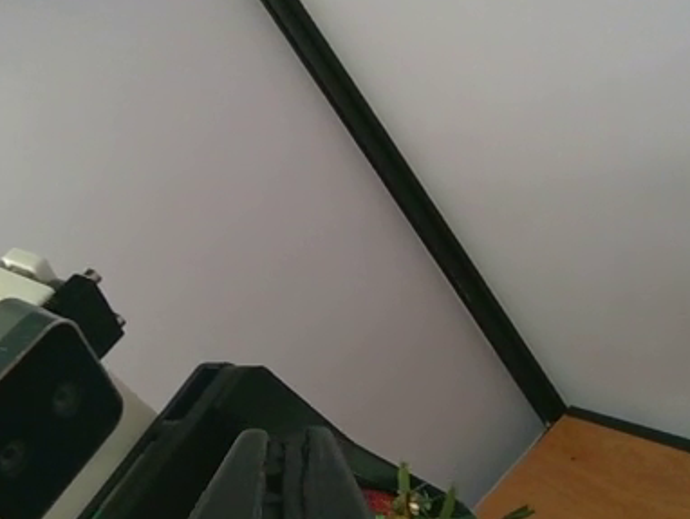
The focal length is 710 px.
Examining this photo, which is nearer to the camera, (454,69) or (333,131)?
(454,69)

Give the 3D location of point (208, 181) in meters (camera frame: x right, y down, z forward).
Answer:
(-0.153, -0.087, 0.781)

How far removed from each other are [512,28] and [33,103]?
473 millimetres

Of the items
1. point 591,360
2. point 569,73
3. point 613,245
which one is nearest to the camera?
point 569,73

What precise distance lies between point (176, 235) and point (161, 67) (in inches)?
7.32

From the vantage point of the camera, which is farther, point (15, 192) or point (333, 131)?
point (333, 131)

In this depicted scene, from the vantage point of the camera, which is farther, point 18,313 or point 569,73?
point 569,73

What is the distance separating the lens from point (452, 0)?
618mm

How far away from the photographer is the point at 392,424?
0.890 meters

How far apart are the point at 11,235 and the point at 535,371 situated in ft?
2.167

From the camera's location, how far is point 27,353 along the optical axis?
0.518 feet

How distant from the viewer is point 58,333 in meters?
0.164

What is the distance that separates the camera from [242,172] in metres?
0.799

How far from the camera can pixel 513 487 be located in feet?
2.836

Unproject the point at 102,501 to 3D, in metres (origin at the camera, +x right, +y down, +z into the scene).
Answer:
(-0.069, 0.069, 0.199)

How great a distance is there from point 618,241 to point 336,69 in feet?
1.199

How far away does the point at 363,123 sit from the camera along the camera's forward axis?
2.760 feet

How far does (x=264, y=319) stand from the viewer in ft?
2.673

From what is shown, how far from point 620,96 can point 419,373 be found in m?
0.457

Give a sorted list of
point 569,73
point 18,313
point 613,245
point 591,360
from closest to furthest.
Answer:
point 18,313 → point 569,73 → point 613,245 → point 591,360

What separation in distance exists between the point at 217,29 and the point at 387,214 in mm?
300

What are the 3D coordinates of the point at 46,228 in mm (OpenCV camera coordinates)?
(-309, -31, 705)

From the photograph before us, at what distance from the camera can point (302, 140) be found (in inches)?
32.71
